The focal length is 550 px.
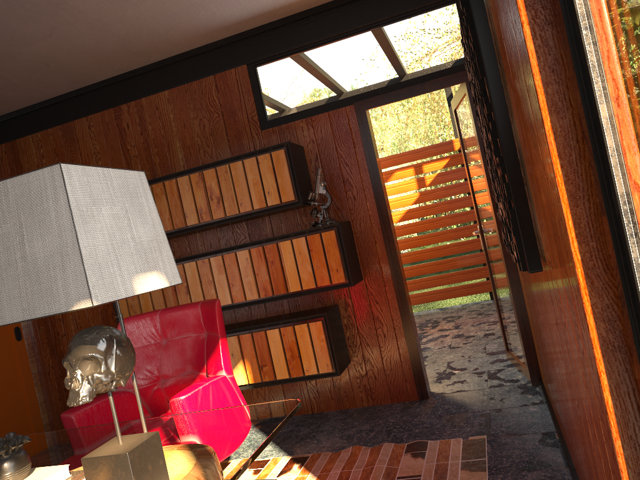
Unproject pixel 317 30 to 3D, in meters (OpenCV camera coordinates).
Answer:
(-0.01, -1.34, 3.54)

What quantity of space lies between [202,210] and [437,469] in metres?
2.02

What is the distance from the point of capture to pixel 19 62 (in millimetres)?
3388

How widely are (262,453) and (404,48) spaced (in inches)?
101

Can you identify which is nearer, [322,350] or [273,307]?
[322,350]

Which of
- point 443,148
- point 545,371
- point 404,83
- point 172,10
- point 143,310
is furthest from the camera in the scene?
point 443,148

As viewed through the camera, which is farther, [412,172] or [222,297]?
[412,172]

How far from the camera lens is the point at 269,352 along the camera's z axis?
11.3 feet

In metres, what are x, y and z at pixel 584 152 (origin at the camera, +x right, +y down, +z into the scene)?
(0.48, -0.16, 1.01)

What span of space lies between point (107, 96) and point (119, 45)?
2.06 feet

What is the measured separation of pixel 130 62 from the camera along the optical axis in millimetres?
3757

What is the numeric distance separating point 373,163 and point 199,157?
1222 mm

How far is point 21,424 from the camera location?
4094 mm

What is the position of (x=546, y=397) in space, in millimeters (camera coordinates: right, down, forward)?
(1212, 844, 2965)

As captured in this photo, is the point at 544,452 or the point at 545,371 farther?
the point at 545,371

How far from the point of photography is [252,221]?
3.75 metres

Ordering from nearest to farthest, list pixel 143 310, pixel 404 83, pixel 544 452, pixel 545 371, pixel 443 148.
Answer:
1. pixel 544 452
2. pixel 545 371
3. pixel 404 83
4. pixel 143 310
5. pixel 443 148

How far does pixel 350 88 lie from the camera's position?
139 inches

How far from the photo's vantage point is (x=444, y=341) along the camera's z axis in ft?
16.2

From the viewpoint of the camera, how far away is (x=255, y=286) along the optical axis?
3424mm

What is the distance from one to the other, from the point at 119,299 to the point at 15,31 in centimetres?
261

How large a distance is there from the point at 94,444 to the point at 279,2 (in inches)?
104

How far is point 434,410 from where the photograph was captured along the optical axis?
10.7 ft
